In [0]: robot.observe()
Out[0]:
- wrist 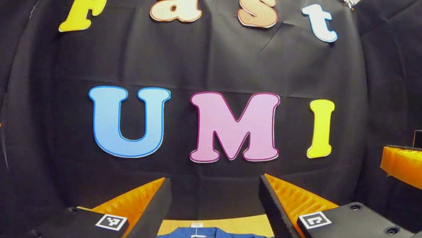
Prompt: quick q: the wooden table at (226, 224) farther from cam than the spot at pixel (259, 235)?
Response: Yes

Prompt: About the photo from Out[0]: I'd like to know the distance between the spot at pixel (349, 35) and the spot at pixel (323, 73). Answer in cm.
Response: Approximately 37.3 cm

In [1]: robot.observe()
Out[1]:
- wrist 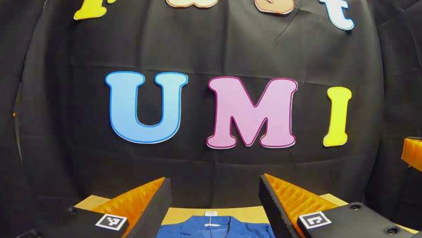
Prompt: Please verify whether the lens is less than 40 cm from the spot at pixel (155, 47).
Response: No

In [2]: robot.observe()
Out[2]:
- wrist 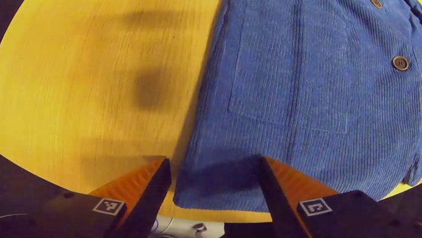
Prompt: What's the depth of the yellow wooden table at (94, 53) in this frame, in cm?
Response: Approximately 16.8 cm

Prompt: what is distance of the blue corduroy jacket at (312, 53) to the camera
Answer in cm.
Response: Approximately 16.5 cm

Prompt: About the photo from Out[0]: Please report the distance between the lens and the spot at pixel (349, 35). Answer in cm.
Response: Approximately 82.1 cm

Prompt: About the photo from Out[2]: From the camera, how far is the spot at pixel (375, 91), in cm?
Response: Approximately 15.9 cm

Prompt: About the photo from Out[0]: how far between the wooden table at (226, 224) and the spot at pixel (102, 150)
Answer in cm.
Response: Approximately 62.0 cm

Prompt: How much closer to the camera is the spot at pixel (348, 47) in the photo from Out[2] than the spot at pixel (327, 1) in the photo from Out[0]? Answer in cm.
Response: 65.3 cm

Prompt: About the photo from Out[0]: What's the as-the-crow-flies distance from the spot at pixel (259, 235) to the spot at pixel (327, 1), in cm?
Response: Approximately 137.2 cm

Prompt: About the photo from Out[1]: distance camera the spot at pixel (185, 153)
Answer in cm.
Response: Approximately 78.0 cm

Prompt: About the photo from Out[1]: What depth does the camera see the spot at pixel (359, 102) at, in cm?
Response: Approximately 76.3 cm

